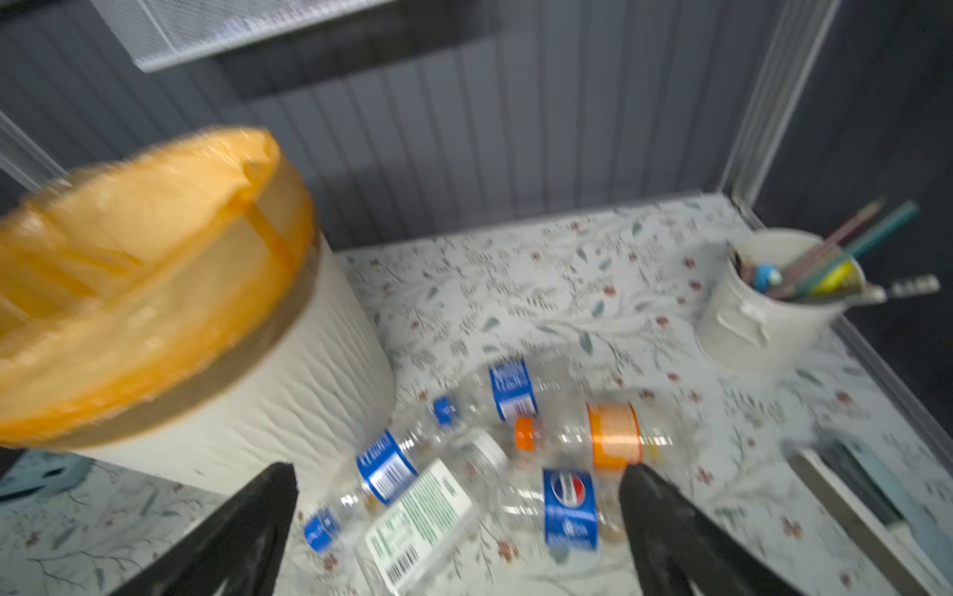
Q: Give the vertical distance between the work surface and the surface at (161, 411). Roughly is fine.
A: 0.23 m
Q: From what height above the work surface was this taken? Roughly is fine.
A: 0.38 m
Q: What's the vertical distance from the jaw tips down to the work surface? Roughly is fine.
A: 0.28 m
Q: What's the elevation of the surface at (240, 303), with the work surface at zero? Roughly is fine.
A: 0.26 m
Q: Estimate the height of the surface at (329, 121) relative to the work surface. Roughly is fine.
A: 0.22 m
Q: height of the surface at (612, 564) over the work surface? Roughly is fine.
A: 0.00 m
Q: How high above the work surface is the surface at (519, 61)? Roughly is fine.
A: 0.23 m
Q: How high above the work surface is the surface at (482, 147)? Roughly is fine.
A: 0.13 m
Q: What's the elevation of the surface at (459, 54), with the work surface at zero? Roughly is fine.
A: 0.26 m
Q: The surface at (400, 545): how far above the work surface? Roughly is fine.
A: 0.04 m
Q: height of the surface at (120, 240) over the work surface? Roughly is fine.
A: 0.25 m
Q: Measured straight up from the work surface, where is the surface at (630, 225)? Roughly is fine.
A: 0.00 m
